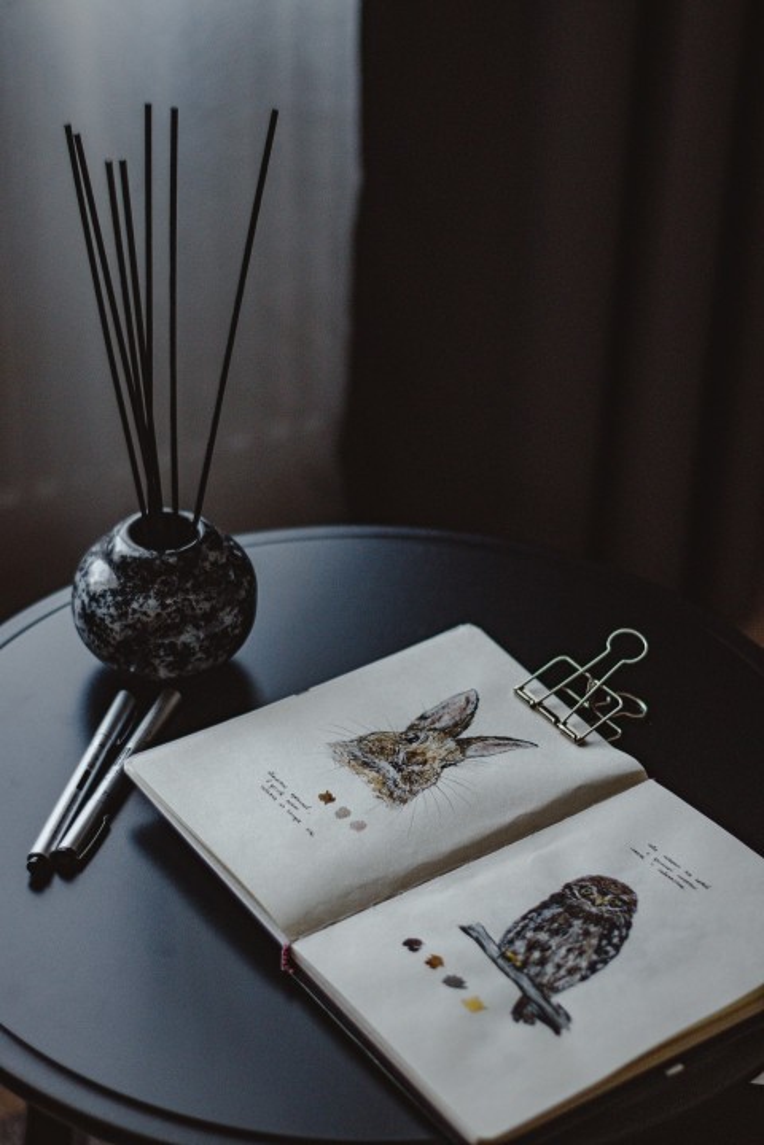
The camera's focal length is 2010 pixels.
> I'm curious how wide the speckled ceramic vase at (164, 597) is.
About 10.0 centimeters.
> Length of the sketchbook page at (376, 778)?
About 22.7 centimeters.
> 2.3 centimeters wide hole, the black pen at (110, 789) pass or not
Yes.
> Could you estimate how far the black pen at (110, 789) is from the camera?
About 101.3 centimeters.
> How far are the silver pen barrel at (80, 780) and the speckled ceramic vase at (164, 597) from each other?
About 11.3 centimeters.
